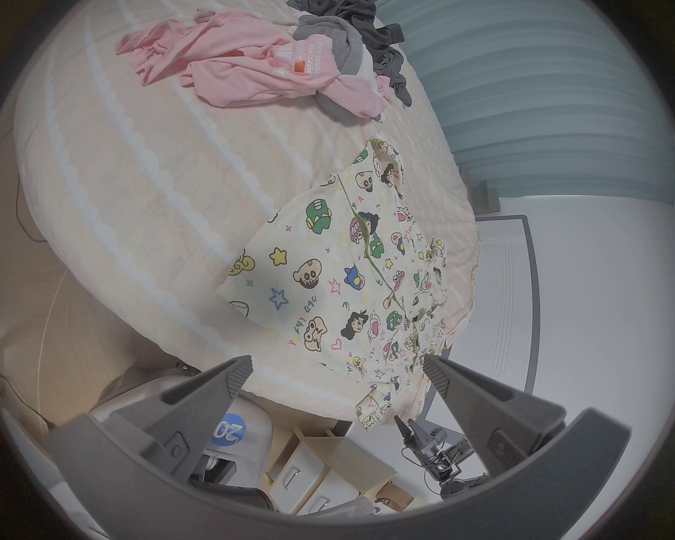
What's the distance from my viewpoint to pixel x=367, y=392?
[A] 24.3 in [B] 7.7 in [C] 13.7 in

C

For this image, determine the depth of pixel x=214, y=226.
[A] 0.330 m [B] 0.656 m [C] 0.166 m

C

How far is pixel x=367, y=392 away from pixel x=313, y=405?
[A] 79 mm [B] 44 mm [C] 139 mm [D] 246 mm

C

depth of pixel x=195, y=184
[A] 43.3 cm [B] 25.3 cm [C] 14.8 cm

C

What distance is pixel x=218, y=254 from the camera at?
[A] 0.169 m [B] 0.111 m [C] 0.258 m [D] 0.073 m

A

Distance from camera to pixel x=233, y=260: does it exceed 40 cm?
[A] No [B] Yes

A

